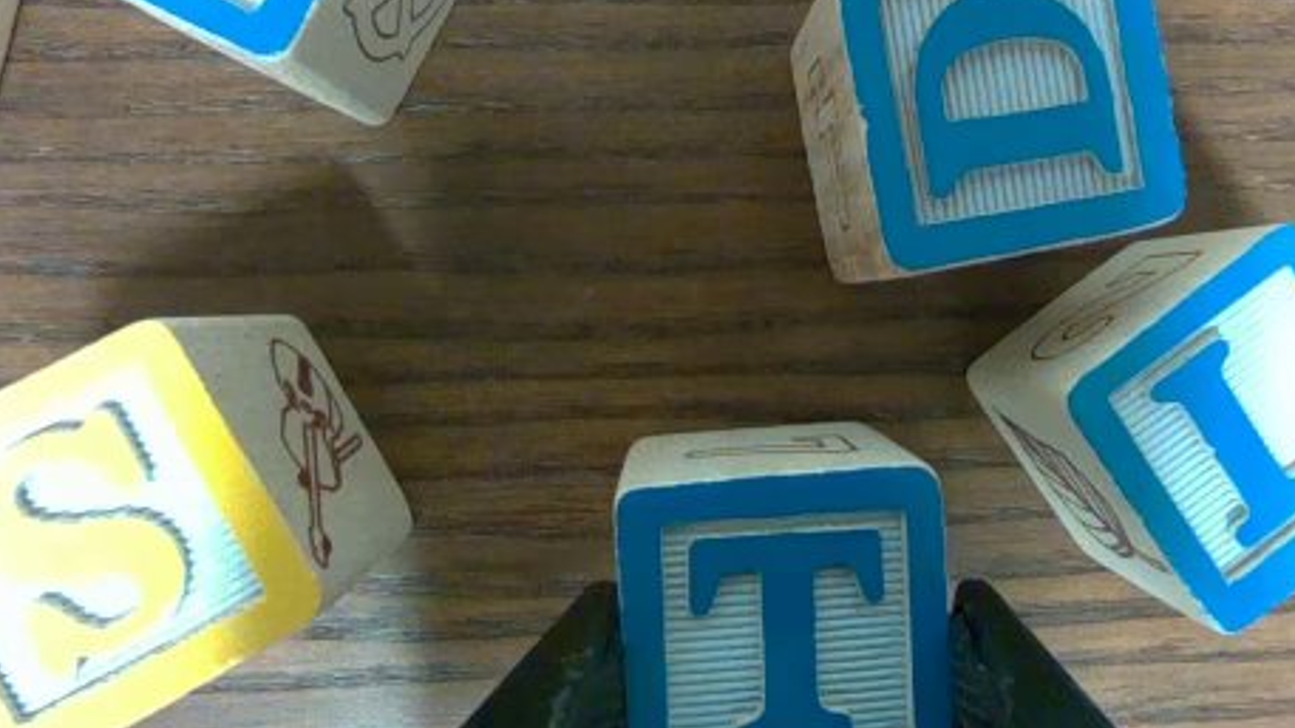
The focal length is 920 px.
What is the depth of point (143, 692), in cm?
7.8
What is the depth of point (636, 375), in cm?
11.2
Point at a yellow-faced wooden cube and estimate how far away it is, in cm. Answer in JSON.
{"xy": [126, 522], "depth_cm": 7.8}
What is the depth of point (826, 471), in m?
0.08
